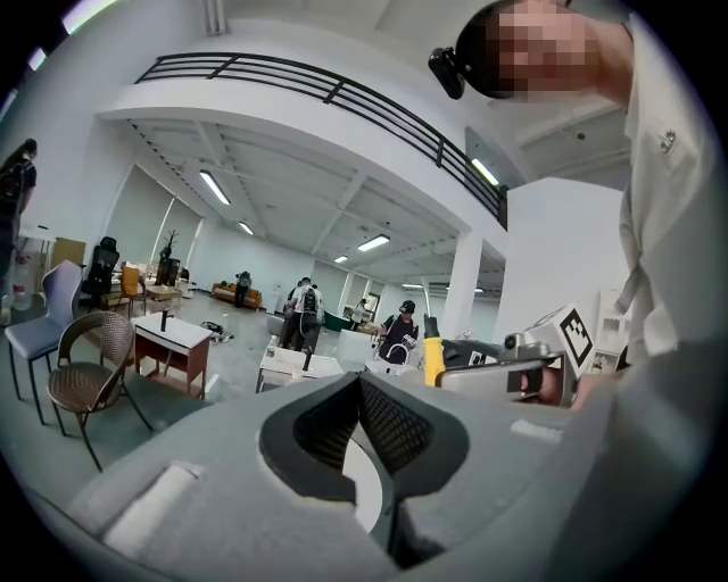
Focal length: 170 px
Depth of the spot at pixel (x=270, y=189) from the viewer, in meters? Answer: I'd say 2.629 m.
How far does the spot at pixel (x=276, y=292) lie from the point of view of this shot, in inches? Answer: Around 190.0 in.
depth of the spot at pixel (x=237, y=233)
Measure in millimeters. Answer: Depth: 4493 mm.
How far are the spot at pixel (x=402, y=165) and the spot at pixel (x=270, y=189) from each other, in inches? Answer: ~95.3 in
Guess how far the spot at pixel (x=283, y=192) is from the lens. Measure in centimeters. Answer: Somewhere near 267.5 cm.
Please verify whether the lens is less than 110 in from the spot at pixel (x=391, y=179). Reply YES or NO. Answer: YES
